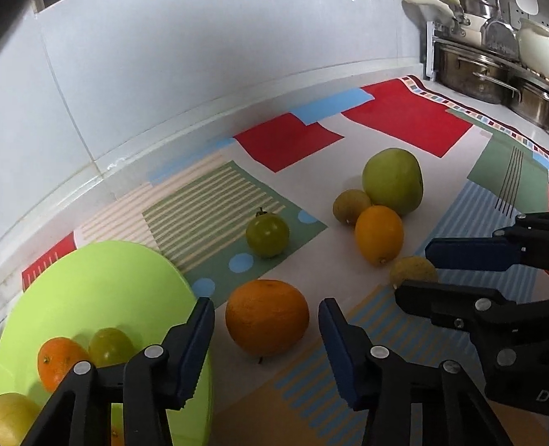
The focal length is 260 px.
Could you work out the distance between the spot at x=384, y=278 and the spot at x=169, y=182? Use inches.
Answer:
8.4 inches
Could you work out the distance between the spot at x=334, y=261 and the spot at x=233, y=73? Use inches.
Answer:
9.5 inches
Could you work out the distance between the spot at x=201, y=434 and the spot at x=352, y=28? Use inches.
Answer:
20.1 inches
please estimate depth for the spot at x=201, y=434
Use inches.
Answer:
3.1 inches
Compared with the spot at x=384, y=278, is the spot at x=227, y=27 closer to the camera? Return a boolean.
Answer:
false
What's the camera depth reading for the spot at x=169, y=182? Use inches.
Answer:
9.5 inches
